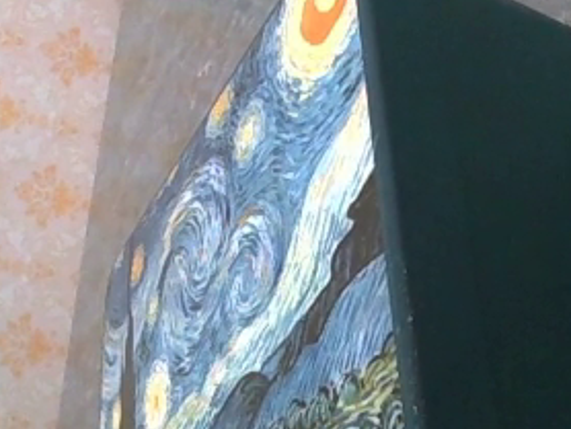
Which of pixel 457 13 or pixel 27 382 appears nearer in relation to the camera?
pixel 457 13

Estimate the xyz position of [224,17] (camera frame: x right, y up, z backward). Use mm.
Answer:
(-34, 113, -488)

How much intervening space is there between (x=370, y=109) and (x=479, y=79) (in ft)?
0.089

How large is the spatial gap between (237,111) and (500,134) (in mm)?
71

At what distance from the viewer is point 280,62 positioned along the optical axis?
176 mm

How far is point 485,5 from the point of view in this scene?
0.538 ft

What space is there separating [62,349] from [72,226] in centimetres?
11.8

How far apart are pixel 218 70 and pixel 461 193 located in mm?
363

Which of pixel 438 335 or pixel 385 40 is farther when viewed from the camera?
pixel 385 40

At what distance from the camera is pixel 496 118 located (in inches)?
5.78

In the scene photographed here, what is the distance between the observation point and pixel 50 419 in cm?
75.6

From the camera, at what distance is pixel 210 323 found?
185 mm

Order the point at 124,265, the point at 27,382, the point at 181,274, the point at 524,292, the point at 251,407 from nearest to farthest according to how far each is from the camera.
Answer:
the point at 524,292
the point at 251,407
the point at 181,274
the point at 124,265
the point at 27,382

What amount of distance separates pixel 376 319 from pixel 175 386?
9.3 centimetres

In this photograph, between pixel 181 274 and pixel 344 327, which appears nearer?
pixel 344 327

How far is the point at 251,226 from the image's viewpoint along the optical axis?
0.568ft

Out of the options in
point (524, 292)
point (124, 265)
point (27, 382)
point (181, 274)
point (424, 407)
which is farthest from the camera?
point (27, 382)

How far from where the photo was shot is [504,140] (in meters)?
0.145

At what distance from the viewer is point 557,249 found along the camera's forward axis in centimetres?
13.8

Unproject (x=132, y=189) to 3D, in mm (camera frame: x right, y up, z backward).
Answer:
(-113, 17, -619)

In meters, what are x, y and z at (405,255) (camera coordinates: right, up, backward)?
(0.018, -0.006, -0.120)

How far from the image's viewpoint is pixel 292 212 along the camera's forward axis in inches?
6.13

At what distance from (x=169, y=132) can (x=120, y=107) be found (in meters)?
0.179
